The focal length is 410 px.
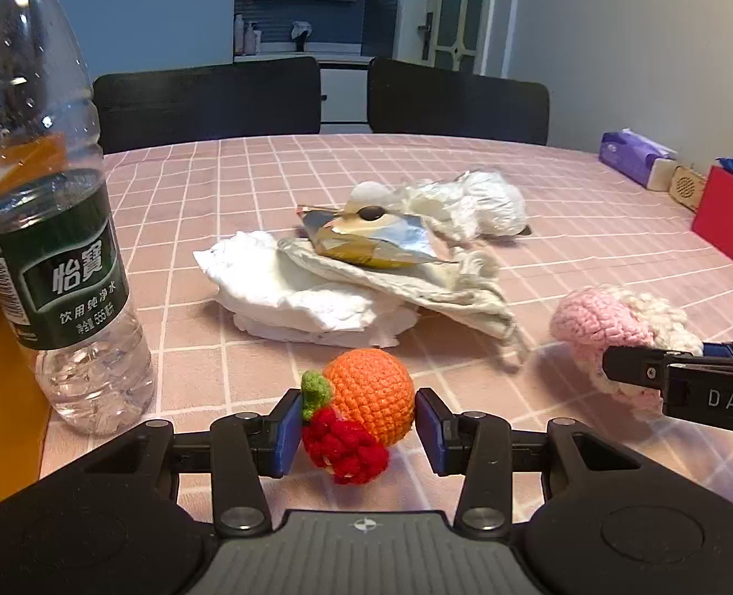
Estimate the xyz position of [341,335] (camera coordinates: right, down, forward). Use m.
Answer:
(-0.014, 0.022, 0.236)

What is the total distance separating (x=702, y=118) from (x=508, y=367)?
31.09 inches

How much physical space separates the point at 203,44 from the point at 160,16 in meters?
0.24

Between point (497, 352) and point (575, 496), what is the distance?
0.629ft

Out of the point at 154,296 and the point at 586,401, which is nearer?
the point at 586,401

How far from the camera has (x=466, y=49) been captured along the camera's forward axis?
1408 millimetres

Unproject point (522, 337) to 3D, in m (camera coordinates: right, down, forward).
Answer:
(0.098, 0.025, 0.246)

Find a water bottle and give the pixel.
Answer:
[49, 263]

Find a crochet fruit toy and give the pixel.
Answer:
(371,402)

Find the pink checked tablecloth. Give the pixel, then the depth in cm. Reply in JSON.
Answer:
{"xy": [554, 242], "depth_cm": 38.7}

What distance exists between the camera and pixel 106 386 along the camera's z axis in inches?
5.97

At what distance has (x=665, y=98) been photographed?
2.096 feet

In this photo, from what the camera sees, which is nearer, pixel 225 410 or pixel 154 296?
pixel 225 410

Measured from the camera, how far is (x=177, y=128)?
1.896ft

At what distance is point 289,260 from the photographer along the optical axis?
0.24 metres

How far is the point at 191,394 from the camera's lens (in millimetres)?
198

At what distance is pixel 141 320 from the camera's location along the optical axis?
240 mm

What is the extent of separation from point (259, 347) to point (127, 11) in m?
1.78

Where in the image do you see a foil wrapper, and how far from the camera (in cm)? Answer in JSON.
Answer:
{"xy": [373, 238], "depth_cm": 25.2}

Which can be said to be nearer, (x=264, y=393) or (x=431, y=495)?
(x=431, y=495)

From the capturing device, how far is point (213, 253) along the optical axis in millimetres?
239
